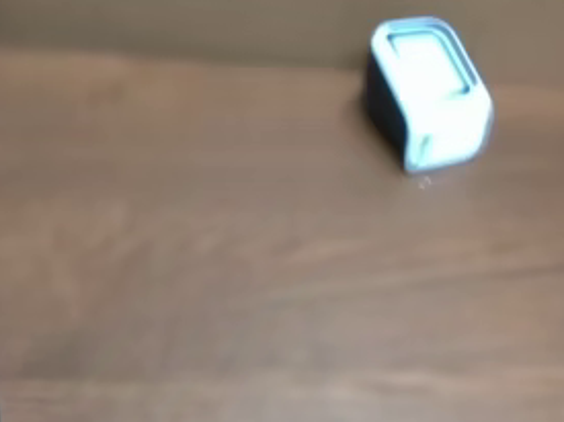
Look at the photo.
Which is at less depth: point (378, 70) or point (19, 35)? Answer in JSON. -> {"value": "point (378, 70)"}
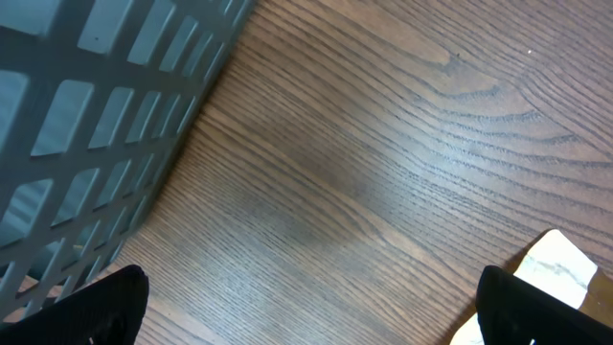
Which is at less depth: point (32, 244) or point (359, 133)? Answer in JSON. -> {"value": "point (32, 244)"}
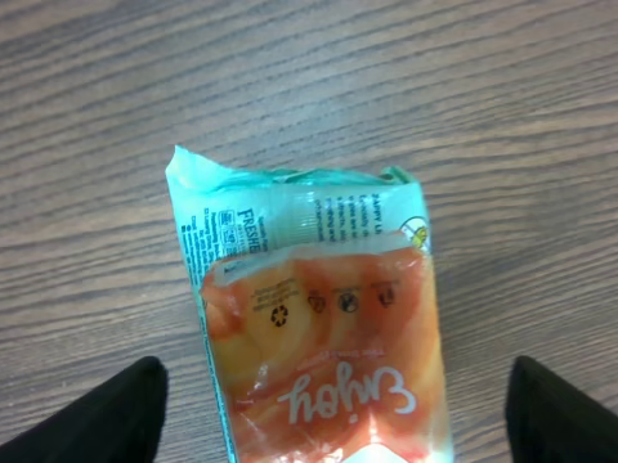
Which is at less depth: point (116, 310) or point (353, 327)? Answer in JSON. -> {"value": "point (353, 327)"}
